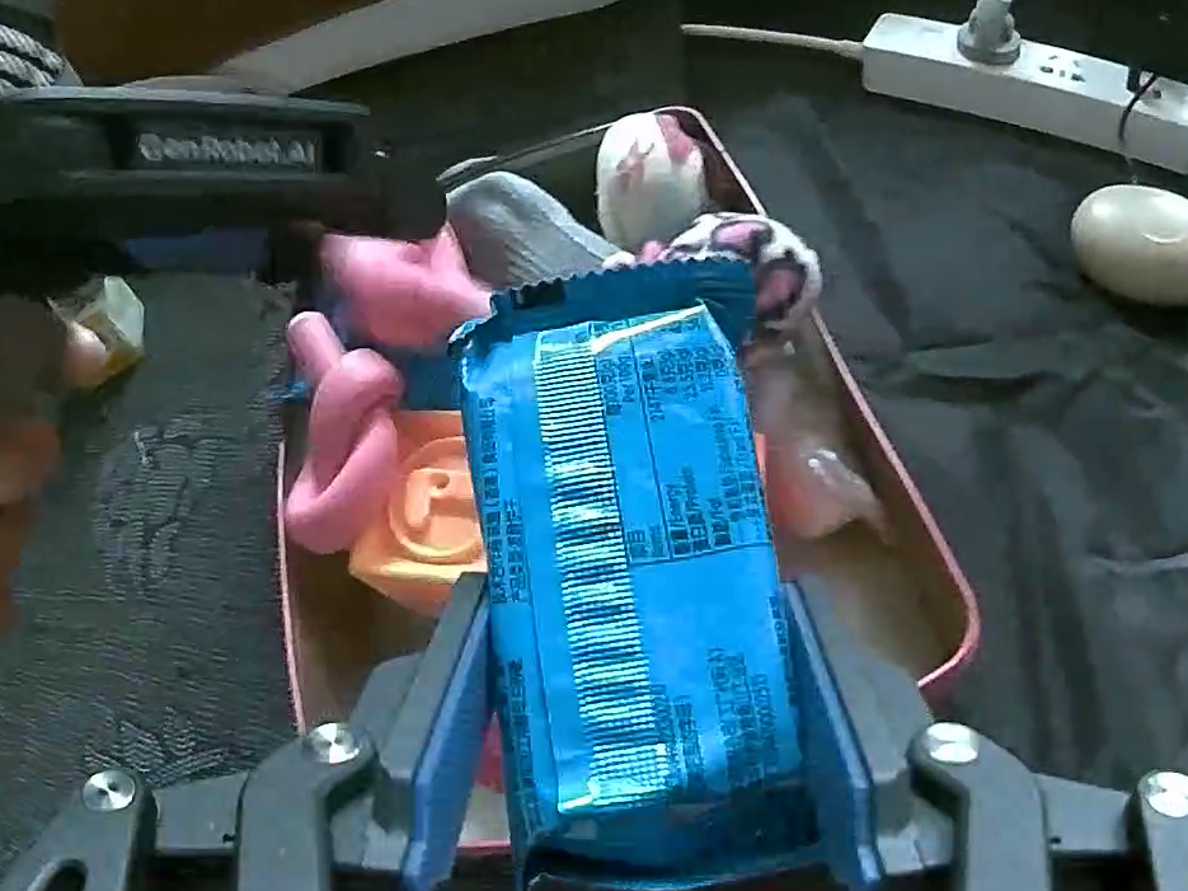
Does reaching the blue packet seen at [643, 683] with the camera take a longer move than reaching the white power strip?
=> no
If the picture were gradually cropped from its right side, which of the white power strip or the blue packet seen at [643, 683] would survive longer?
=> the blue packet
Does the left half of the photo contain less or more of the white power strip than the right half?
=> less
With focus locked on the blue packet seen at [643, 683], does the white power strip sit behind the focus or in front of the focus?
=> behind the focus
